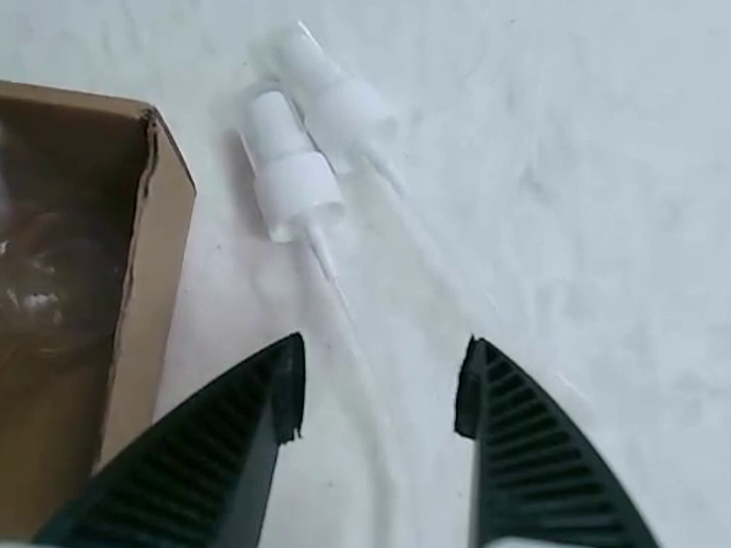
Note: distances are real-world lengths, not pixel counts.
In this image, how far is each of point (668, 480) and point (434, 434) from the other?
2.61 inches

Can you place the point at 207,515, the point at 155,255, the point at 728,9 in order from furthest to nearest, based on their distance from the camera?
1. the point at 728,9
2. the point at 155,255
3. the point at 207,515

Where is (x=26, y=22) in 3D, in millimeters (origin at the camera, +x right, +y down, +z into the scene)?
(-111, -83, 214)

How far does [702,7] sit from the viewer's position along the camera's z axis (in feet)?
0.76

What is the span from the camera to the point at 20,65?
21.0 cm

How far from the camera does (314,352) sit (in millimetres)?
193

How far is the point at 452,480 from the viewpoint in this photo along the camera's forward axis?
0.18 metres

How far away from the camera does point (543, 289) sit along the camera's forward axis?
0.652ft

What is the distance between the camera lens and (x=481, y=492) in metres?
0.10

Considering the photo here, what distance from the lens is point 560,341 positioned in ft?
0.64

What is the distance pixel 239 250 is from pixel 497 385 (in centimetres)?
10.3

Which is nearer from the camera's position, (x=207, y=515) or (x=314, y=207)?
(x=207, y=515)

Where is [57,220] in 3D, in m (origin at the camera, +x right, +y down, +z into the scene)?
(-0.091, -0.016, 0.192)

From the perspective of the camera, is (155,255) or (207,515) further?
(155,255)

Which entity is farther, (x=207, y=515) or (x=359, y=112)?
(x=359, y=112)

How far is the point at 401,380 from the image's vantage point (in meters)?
0.19

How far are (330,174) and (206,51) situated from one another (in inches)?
2.45

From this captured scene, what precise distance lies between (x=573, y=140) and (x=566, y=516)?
0.15 m

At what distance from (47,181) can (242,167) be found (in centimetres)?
5.6

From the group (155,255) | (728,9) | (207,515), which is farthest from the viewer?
(728,9)

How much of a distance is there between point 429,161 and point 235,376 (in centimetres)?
11.2

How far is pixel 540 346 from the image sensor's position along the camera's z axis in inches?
7.63

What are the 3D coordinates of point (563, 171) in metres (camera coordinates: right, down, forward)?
(0.063, -0.033, 0.211)
